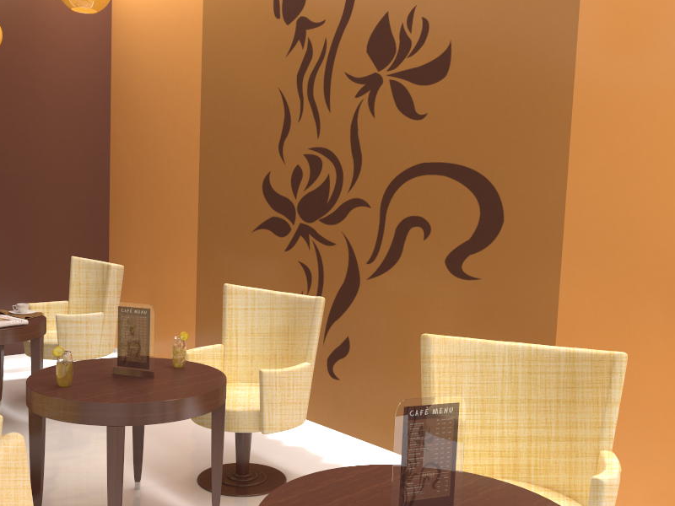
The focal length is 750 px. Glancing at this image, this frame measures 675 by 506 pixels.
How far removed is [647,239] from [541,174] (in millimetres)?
591

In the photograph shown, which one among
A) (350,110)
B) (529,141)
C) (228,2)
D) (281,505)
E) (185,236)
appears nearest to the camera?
(281,505)

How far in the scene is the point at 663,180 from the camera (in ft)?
10.2

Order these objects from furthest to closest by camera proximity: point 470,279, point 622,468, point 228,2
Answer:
point 228,2 > point 470,279 > point 622,468

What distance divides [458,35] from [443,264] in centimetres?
117

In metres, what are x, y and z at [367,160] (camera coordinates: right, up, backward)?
(0.17, 0.53, -4.36)

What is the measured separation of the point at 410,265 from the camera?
13.5 ft

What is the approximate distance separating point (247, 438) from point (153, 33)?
3.73 metres

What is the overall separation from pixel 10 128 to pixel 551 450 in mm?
5181

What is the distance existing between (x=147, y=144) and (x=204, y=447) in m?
2.88

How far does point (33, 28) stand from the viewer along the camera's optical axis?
6.25 metres

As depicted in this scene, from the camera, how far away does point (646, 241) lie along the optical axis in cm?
316

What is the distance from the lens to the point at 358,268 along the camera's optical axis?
443cm

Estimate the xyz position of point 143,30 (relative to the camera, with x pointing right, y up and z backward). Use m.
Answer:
(-1.63, 1.86, -6.30)

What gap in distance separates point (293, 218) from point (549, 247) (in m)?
1.88

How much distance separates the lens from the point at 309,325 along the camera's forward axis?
13.1 feet

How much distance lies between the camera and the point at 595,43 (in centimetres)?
332

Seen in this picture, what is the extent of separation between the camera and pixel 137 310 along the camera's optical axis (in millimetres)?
3331

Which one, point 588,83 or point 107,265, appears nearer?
point 588,83

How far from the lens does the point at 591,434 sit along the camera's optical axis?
2673 millimetres

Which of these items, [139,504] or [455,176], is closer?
[139,504]

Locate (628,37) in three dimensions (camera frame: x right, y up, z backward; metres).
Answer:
(1.22, 0.90, -3.21)

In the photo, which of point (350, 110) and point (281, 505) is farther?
point (350, 110)
